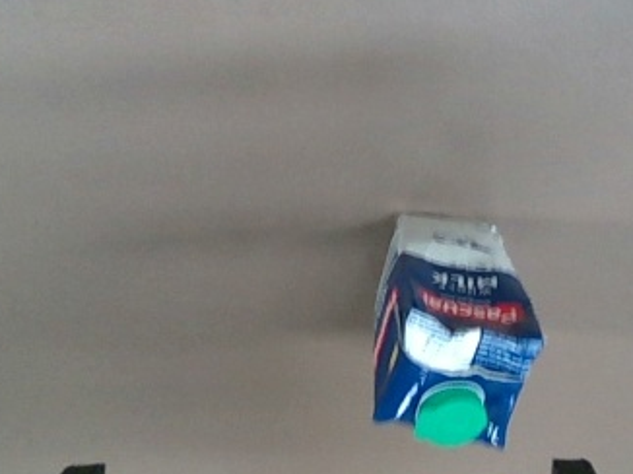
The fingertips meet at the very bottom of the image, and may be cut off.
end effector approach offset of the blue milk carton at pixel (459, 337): 17.4 centimeters
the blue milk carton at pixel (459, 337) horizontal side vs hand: Right
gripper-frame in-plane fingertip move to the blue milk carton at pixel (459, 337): Right by 4.8 centimeters, down by 2.3 centimeters
